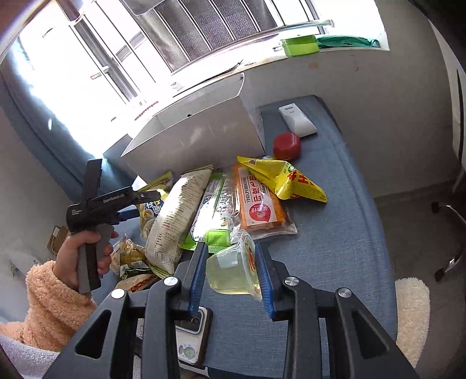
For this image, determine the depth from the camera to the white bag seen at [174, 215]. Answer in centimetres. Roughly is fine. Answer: 25
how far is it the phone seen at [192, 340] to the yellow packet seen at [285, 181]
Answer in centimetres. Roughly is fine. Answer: 21
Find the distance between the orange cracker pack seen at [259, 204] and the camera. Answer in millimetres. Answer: 224
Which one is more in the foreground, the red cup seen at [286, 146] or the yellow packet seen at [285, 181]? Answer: yellow packet
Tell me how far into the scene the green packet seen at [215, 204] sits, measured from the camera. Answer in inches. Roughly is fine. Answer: 10
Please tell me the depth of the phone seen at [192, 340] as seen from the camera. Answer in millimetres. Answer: 155
